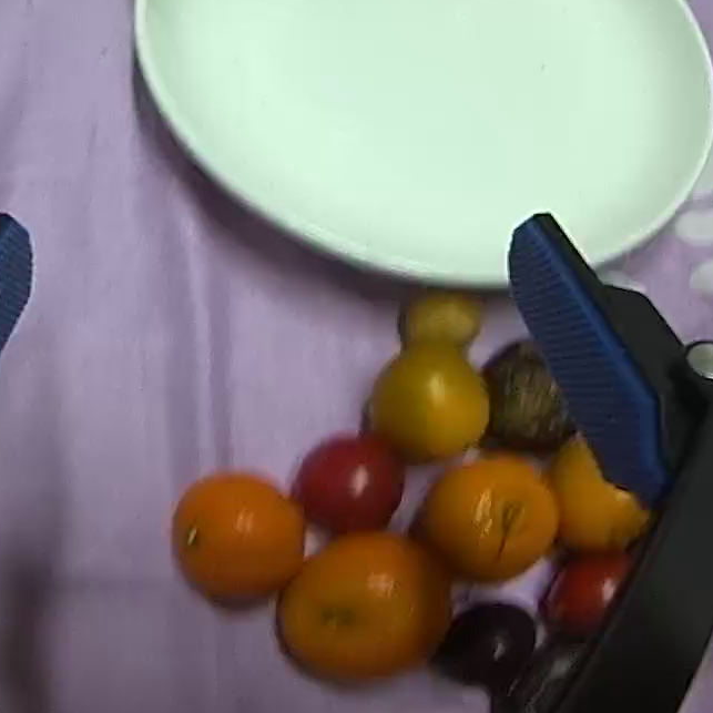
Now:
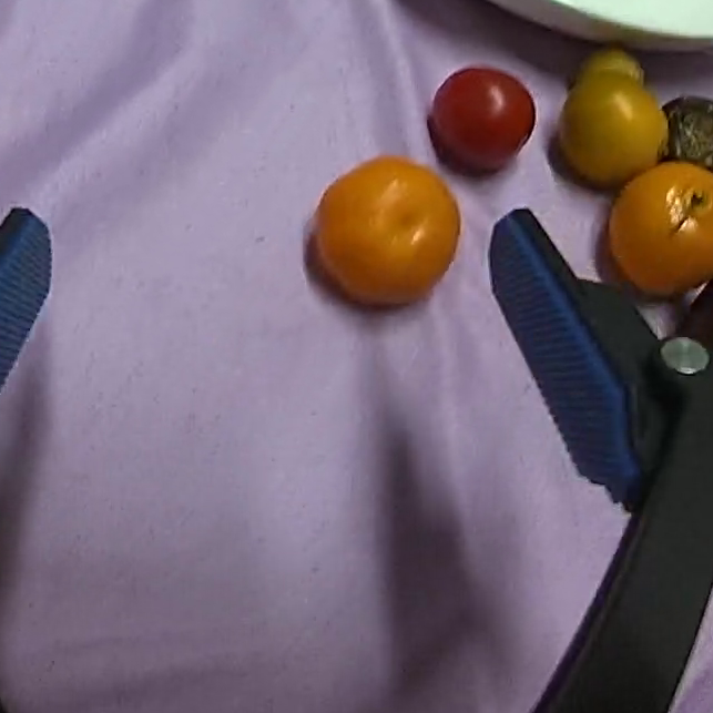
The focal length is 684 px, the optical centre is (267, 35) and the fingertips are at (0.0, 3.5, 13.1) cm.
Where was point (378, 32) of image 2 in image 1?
[183, 274]
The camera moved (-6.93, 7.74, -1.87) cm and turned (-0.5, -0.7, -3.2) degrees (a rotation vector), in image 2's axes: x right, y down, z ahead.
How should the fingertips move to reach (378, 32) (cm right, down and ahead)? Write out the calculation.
In image 1: (183, 274)
Lens distortion: small
Without the rotation = (183, 274) rotated by (0.5, 0.7, 3.2) degrees = (179, 262)
Parallax in y = 262 − 32 = 230 px
Pixels from centre = 262 − 35 = 227 px
Depth = (focal length × move down − pixels from centre × move ahead) / parallax = (684 × 7.74 − 227 × (-1.87)) / 230 = (5294.16 − (-424.49)) / 230 = 5718.65 / 230 = 24.9 cm
Right of the camera = (x − centre x) × depth / focal length = (378 − 267) × 24.9 / 684 = 4.0 cm
Down from the camera = (y − centre y) × depth / focal length = (32 − 35) × 24.9 / 684 = -0.1 cm
From the fingertips = (right, down, depth) − fingertips = (4.0, -0.1, 24.9) − (0.0, 3.5, 13.1) = (4.0, -3.6, 11.8) cm
Would closing now pinch that exact spot? no
